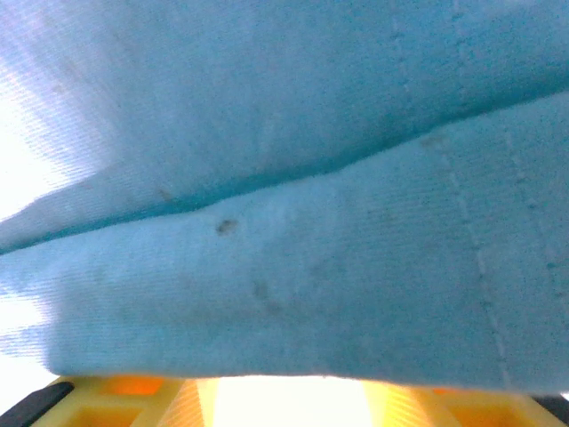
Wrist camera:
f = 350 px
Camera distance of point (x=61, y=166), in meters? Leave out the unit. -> 0.061
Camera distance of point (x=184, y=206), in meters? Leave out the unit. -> 0.063
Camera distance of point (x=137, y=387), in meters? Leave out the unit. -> 0.067
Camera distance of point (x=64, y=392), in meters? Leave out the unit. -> 0.061
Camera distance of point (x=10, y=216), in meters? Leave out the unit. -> 0.069
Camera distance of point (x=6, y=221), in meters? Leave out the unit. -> 0.070
